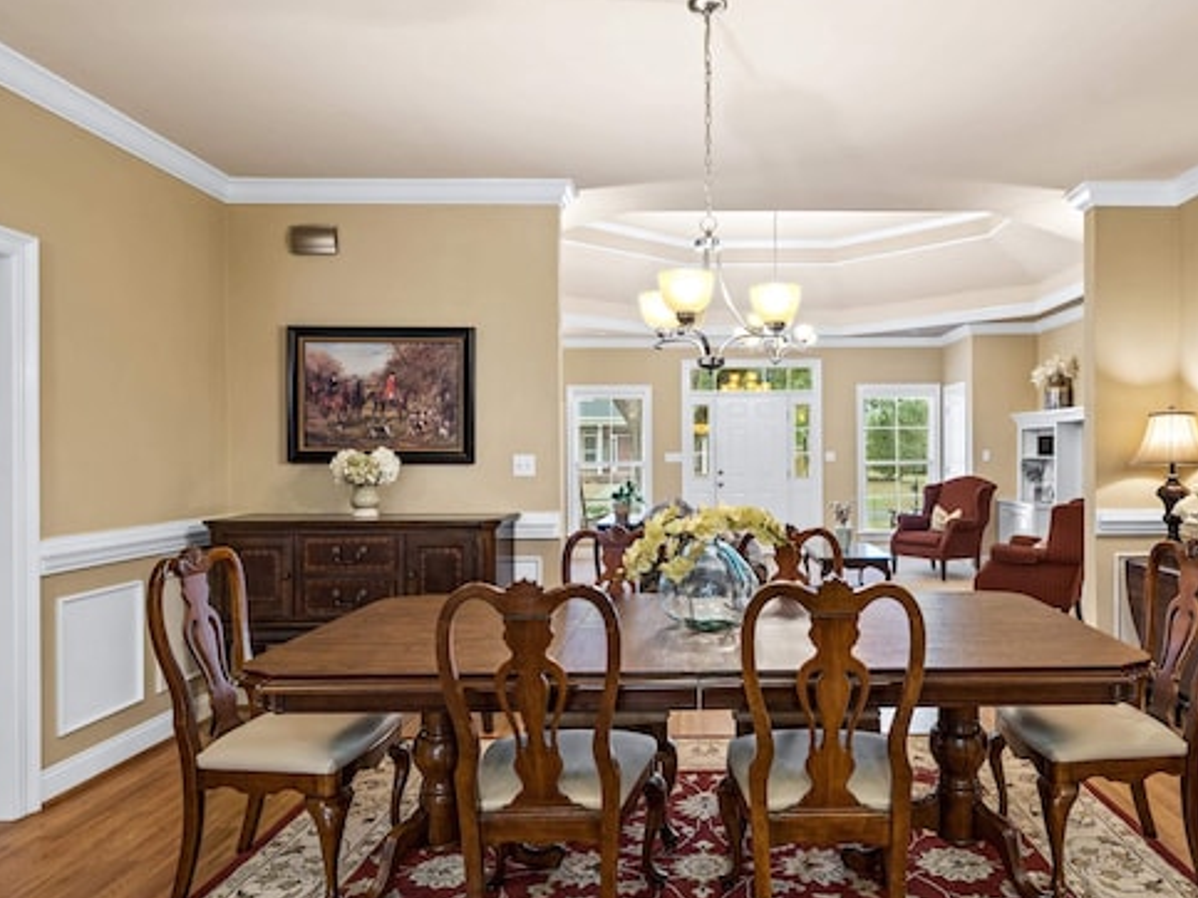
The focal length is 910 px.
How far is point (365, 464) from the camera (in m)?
4.410
